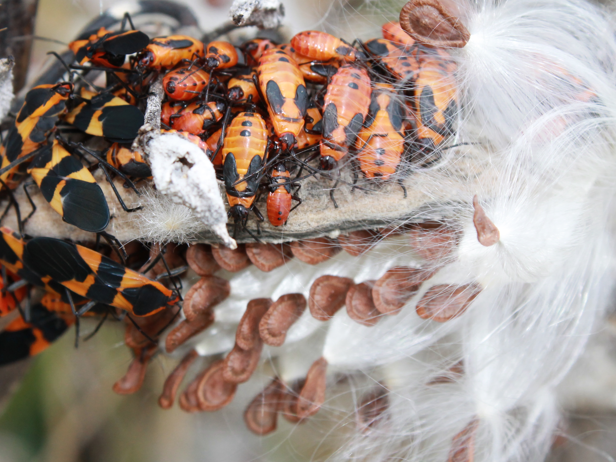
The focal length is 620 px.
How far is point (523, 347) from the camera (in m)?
0.066
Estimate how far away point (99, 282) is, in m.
0.057
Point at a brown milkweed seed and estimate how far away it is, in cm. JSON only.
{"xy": [432, 23], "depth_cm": 5.4}
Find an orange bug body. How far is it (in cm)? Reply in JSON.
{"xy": [244, 160], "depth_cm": 5.2}
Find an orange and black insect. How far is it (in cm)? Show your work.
Position in the image: (97, 277)
Edge pixels: (24, 249), (173, 305)
Apparent size = √((173 − 24)² + (305 − 249)²) = 159 px
Physical size ≈ 1.5 cm
Distance = focal length × physical size ÷ apparent size = 620 × 1.5 ÷ 159 = 5.8 cm
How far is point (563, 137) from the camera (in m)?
0.059
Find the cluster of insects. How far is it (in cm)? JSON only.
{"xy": [205, 107], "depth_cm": 5.5}
